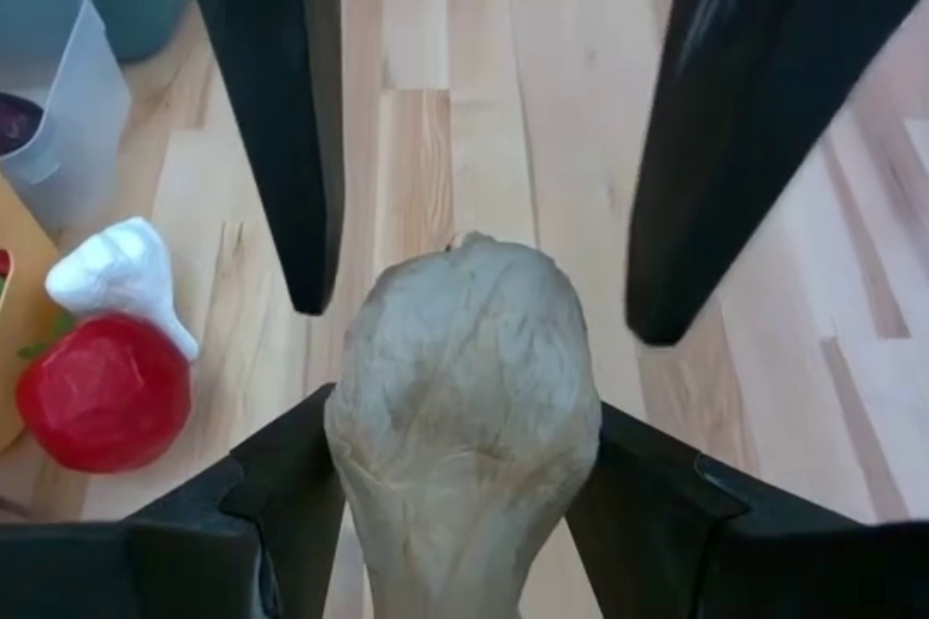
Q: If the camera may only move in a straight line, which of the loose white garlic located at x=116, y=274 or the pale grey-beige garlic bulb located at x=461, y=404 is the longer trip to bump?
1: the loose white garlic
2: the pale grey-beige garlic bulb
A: 1
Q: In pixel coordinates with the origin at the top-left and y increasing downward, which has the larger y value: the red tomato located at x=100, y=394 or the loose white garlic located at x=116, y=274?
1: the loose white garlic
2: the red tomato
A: 2
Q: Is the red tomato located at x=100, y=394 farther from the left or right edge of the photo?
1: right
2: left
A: 1
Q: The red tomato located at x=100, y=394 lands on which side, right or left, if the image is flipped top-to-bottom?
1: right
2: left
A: 2
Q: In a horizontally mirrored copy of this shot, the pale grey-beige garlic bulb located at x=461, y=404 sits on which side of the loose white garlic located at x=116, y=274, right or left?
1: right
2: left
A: 2
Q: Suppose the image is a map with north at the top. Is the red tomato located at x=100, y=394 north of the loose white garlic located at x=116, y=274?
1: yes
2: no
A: 2
